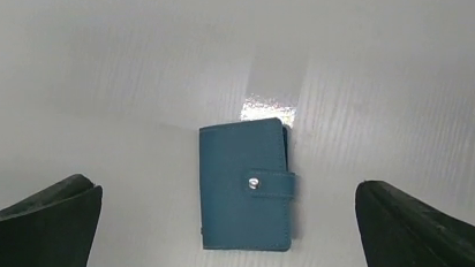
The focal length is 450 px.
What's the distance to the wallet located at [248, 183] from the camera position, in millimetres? 366 millimetres.
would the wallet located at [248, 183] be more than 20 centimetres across Nope.
